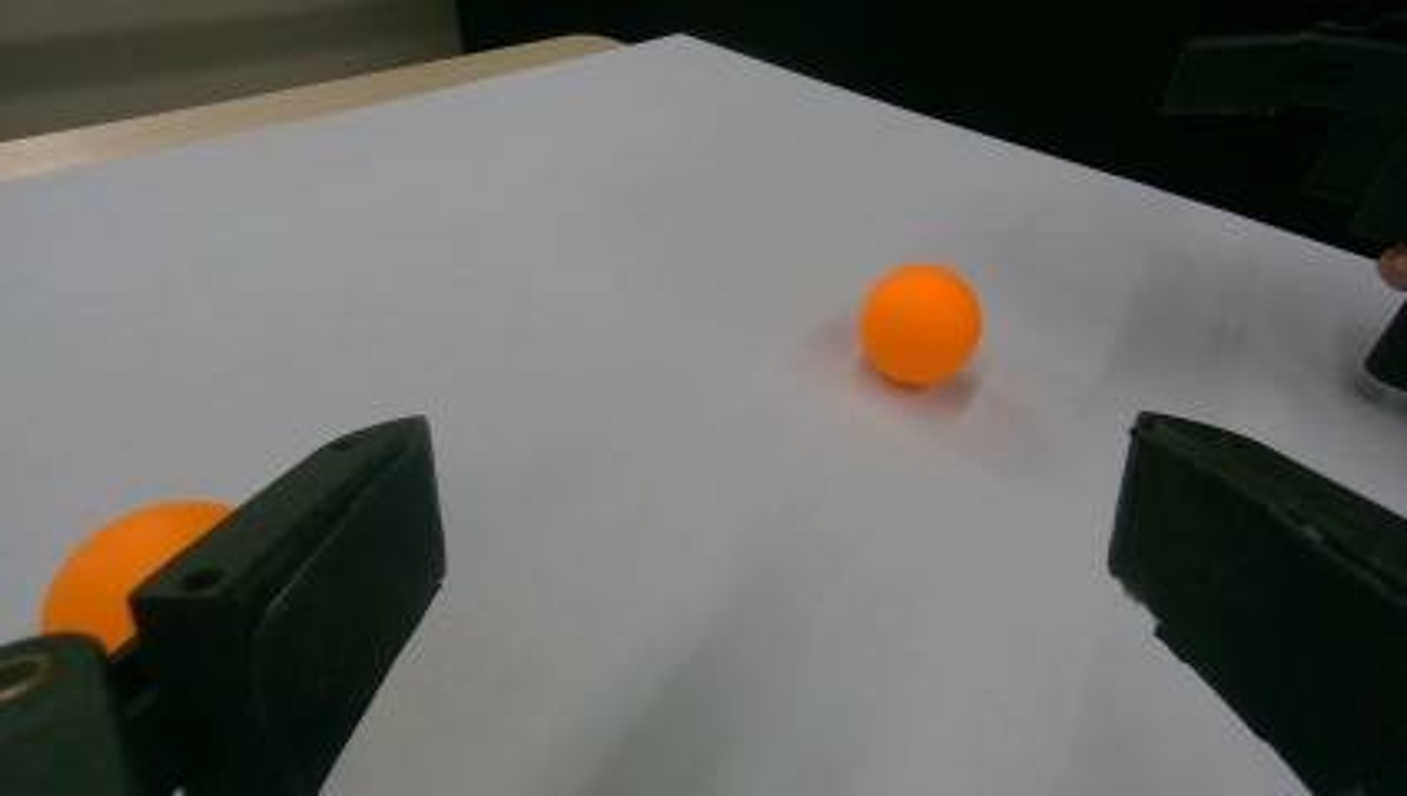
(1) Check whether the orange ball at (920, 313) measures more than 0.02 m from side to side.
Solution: yes
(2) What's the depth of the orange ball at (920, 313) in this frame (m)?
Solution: 0.230 m
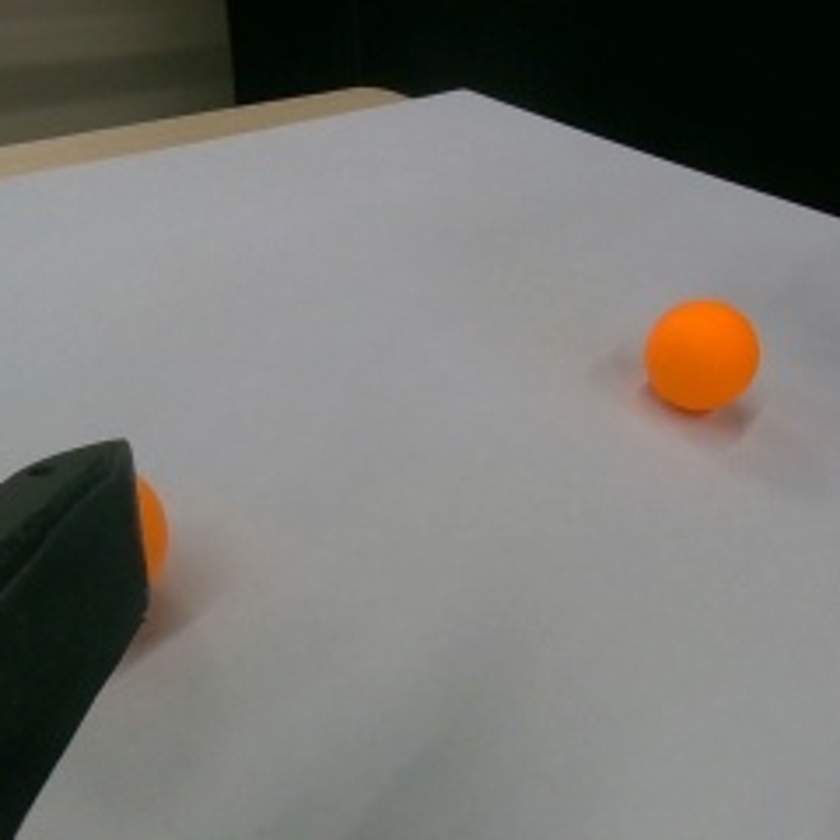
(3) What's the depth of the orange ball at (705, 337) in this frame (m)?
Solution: 0.264 m
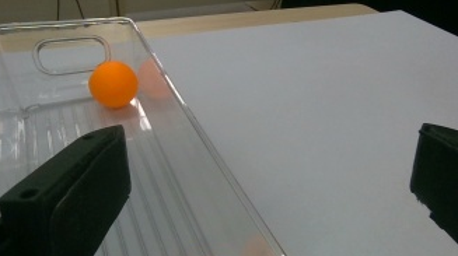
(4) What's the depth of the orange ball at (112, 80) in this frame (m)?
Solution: 0.251 m
